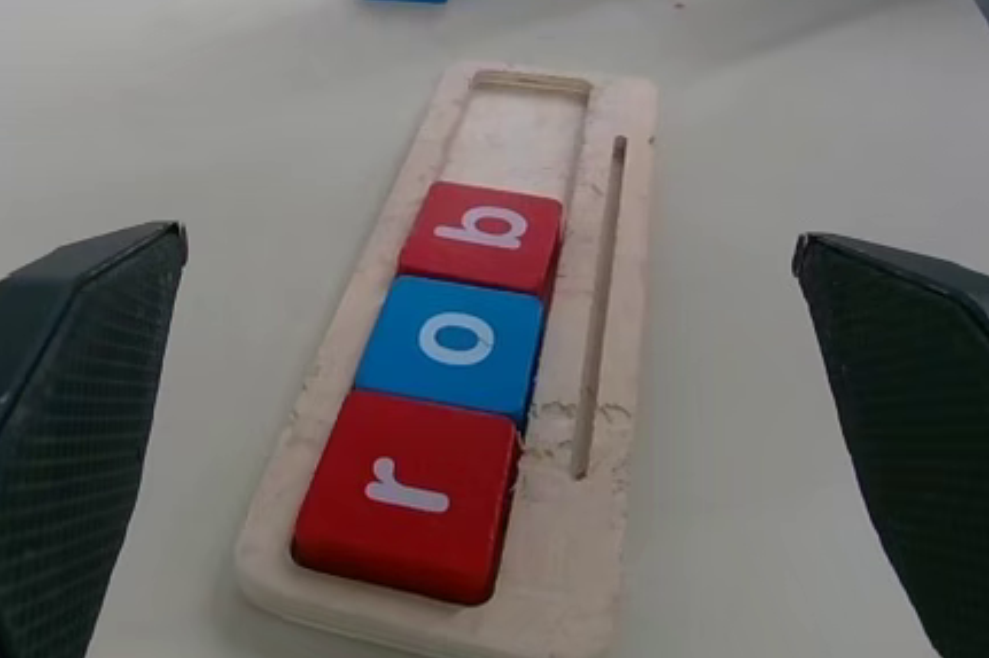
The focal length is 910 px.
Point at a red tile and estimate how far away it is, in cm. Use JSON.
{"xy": [407, 503], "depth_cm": 15.3}
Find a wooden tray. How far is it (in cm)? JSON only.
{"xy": [563, 136], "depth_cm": 25.6}
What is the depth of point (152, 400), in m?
0.094
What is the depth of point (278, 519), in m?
0.157
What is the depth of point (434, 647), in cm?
14.3
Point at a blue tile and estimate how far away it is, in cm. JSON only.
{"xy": [453, 342], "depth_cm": 18.2}
